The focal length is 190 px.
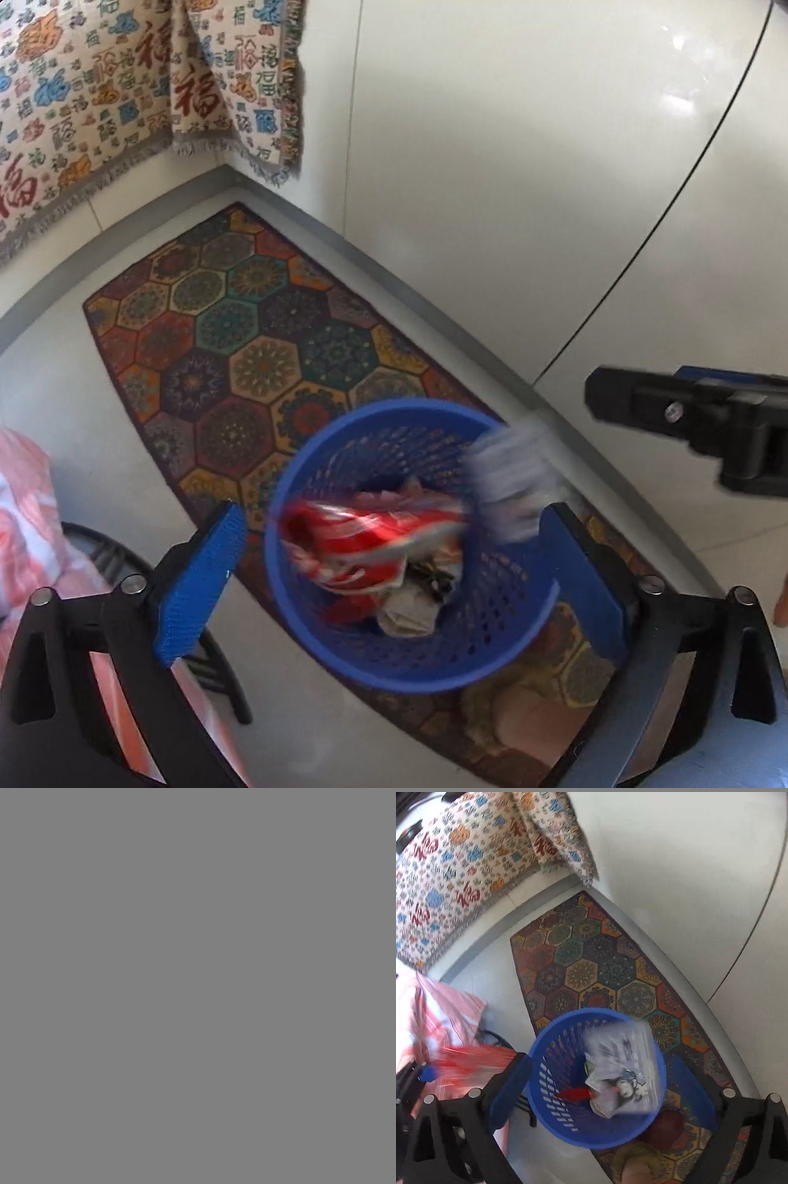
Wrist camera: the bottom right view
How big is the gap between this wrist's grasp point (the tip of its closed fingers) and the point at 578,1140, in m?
0.225

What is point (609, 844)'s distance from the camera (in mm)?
371

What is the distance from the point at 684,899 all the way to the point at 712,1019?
33.2 cm

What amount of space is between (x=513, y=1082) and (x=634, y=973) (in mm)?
556

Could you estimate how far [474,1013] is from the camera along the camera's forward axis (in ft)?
1.817

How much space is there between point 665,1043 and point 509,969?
72.2 centimetres

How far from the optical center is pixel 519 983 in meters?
0.738

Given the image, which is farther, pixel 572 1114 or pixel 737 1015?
pixel 572 1114

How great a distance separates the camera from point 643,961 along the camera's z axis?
0.604 metres

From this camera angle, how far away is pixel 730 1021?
0.320m

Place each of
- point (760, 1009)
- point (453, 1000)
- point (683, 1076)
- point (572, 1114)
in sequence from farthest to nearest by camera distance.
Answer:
point (453, 1000) → point (572, 1114) → point (760, 1009) → point (683, 1076)

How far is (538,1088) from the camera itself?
0.990 ft

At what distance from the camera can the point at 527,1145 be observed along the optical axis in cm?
42.7

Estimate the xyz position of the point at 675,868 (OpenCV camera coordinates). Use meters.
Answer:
(0.139, -0.207, 0.245)

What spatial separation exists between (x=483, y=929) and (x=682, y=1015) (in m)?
1.000

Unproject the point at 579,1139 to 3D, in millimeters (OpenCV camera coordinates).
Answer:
(-24, 249, 233)

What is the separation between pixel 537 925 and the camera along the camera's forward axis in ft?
2.905

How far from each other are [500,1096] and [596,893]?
964 mm

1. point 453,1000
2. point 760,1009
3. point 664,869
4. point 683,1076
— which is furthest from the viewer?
point 453,1000

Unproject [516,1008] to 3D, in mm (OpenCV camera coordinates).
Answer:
(-301, 76, 689)

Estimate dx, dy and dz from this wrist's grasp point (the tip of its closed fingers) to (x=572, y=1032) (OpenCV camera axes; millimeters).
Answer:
(-48, 48, 247)

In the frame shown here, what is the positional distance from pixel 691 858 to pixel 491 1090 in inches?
13.22

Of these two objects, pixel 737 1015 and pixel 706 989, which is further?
pixel 706 989

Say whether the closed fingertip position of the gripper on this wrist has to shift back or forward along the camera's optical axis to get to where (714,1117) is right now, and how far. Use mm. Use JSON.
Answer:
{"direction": "back", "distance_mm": 78}

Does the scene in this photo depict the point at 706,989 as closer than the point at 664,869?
No

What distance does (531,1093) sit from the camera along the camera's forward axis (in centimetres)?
27.4

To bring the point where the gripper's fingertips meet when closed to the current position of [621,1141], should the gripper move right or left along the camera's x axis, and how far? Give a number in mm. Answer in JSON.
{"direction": "right", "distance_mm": 35}
